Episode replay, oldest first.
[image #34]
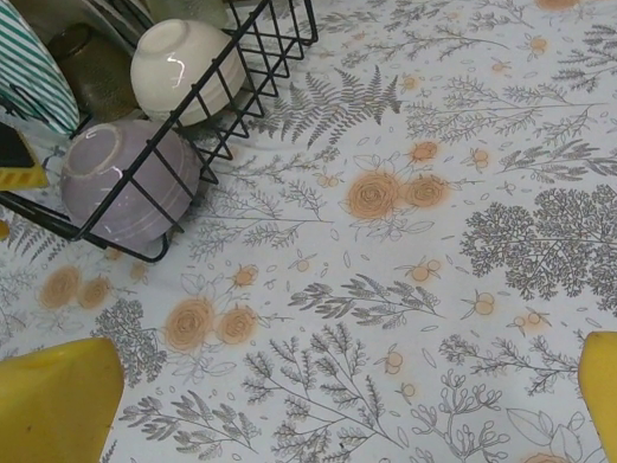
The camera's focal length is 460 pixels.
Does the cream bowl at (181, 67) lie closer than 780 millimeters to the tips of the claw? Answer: yep
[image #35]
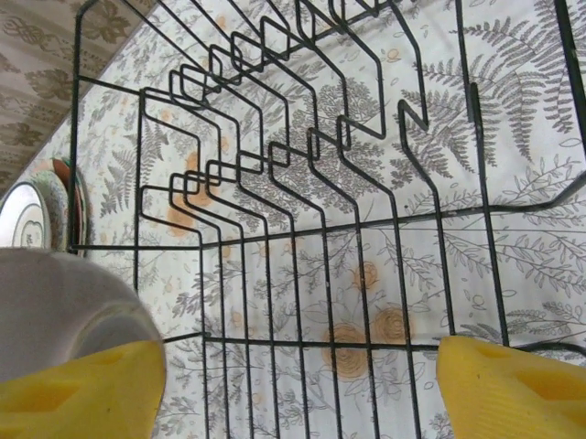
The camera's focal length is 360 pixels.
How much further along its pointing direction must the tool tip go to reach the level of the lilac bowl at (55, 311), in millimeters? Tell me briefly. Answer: It's 23 millimeters.
